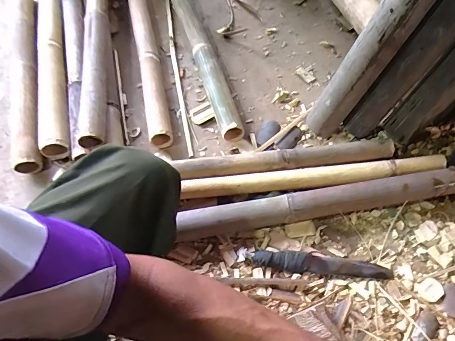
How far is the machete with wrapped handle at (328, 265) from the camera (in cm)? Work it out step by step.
Endpoints: (245, 257), (392, 272)
Real size ≈ 27.6 cm
Size in the image = √((392 - 245)² + (272 - 257)²) = 148 px
Focal length ≈ 340 px
Depth = focal length · real size / size in the image = 340 · 27.6 / 148 = 63.4 cm
